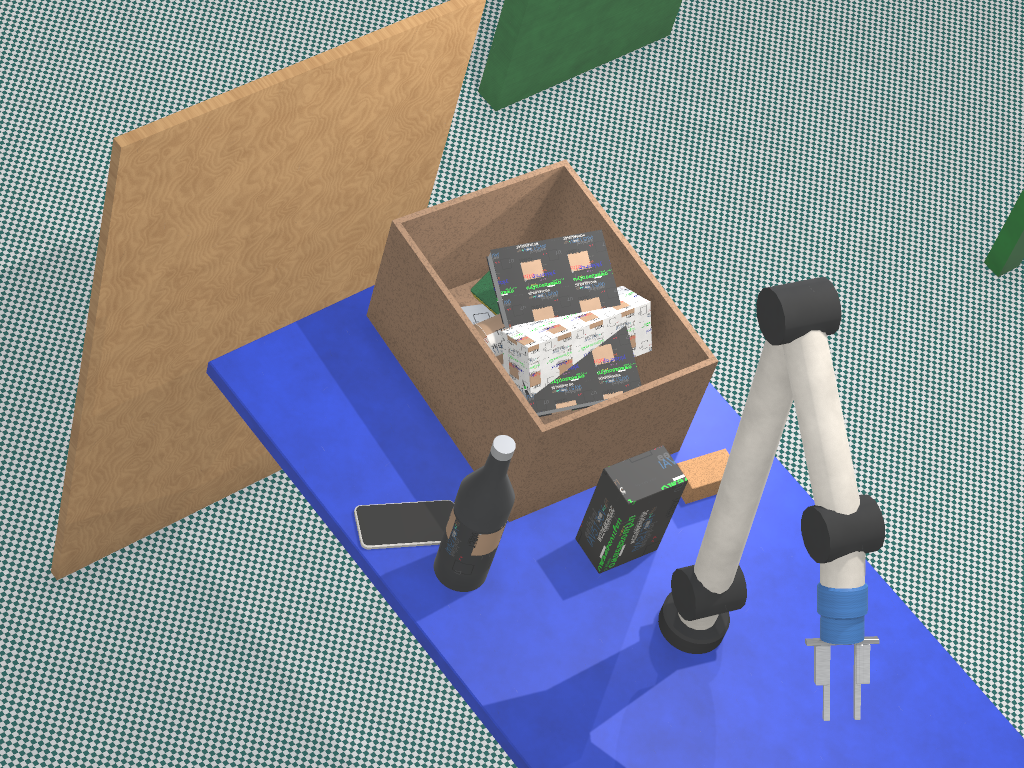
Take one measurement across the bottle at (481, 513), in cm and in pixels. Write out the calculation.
Physical size ≈ 7.3 cm
Opposite edges: (454, 503), (506, 522)
Size in the image = √((506 − 454)² + (522 − 503)²) = 55 px
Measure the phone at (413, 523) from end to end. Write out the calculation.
Physical size ≈ 12.7 cm
Opposite edges: (357, 527), (446, 522)
Size in the image = √((446 − 357)² + (527 − 522)²) = 89 px
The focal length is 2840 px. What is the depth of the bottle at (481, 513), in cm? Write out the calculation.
Distance = focal length × physical size ÷ size in the image = 2840 × 7.3 ÷ 55 = 376.9 cm
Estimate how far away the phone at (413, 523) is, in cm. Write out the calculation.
Distance = focal length × physical size ÷ size in the image = 2840 × 12.7 ÷ 89 = 405.3 cm
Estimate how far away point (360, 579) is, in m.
5.003
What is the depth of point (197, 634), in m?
4.867
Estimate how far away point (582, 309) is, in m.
4.005
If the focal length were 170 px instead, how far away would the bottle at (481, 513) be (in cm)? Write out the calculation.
Distance = focal length × physical size ÷ size in the image = 170 × 7.3 ÷ 55 = 22.6 cm
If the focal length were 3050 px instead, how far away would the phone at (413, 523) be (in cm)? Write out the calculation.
Distance = focal length × physical size ÷ size in the image = 3050 × 12.7 ÷ 89 = 435.2 cm
